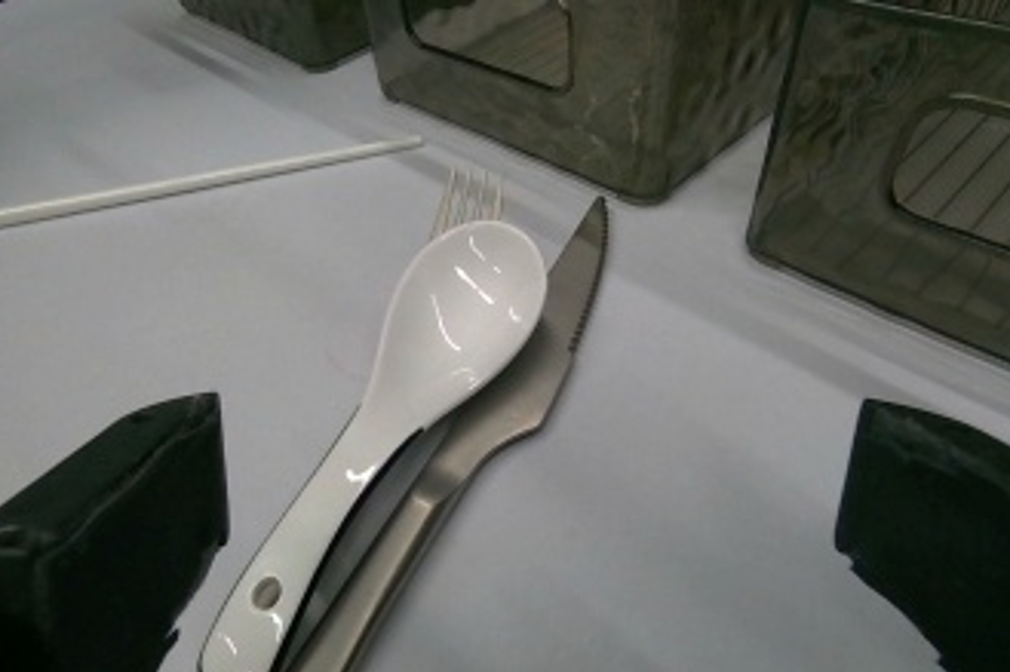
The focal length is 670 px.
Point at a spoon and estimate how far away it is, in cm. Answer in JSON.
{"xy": [471, 293], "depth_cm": 18.4}
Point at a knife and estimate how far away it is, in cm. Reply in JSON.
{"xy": [501, 415], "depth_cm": 17.4}
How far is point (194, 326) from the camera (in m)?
0.21
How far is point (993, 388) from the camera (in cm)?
16.2
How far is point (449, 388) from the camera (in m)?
0.17
